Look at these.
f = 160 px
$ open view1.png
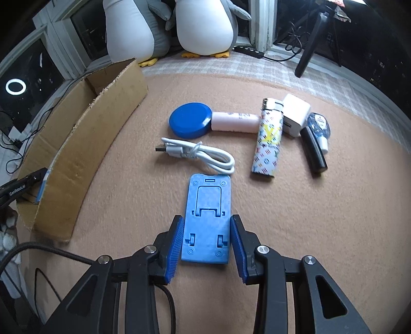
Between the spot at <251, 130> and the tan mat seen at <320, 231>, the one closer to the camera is the tan mat seen at <320, 231>.
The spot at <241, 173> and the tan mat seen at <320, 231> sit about 3.9 in from each other.
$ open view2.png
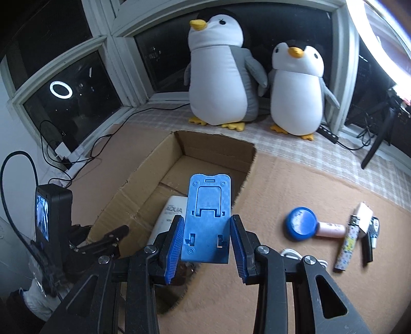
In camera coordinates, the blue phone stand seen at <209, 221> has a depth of 4.8 in.
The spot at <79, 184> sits 14.6 in from the camera.
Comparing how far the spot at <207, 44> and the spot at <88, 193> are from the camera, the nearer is the spot at <207, 44>.
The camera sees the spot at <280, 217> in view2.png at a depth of 8.6 in.
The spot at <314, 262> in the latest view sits 2.4 in from the camera.
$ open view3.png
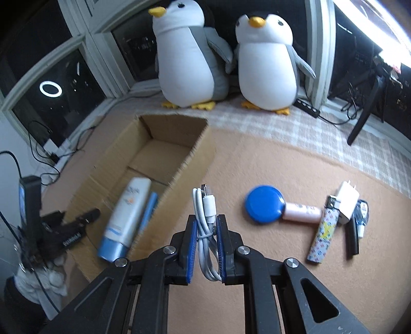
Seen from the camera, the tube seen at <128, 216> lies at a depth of 7.8 in.
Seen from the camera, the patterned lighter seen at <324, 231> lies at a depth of 5.6 in.
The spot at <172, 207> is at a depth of 7.1 in.
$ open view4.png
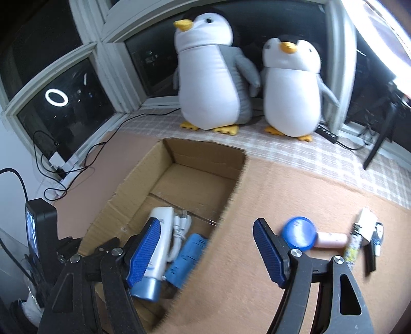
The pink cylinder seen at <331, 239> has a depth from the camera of 5.9 in.
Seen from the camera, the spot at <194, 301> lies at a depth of 6.3 in.
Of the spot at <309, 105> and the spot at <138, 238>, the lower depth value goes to the spot at <138, 238>.
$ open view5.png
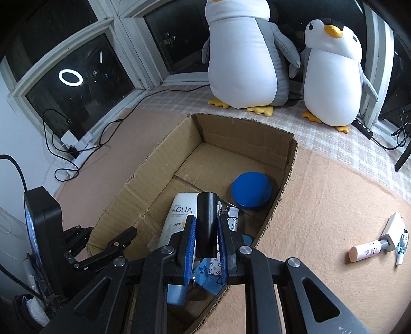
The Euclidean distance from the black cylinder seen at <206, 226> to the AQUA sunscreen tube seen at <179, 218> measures 3.0 in.
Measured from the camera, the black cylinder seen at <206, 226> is 4.5 in away.
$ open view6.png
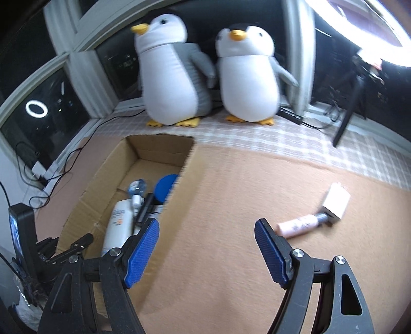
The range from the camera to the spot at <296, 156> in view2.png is 11.2 in.
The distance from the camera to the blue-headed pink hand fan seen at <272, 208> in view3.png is 7.1 in.
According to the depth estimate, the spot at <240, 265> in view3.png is 2.7 in from the camera.
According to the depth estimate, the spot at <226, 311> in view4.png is 5.8 in from the camera.
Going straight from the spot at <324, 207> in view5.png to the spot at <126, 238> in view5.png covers 10.7 in.
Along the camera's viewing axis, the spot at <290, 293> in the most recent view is 1.8 in out.
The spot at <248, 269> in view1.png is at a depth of 2.6 in.
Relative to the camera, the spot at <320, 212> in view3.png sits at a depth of 6.1 in.
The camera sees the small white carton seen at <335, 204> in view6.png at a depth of 6.3 in.
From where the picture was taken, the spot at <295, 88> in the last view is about 10.9 in away.
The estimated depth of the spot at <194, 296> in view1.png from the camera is 4.3 in.
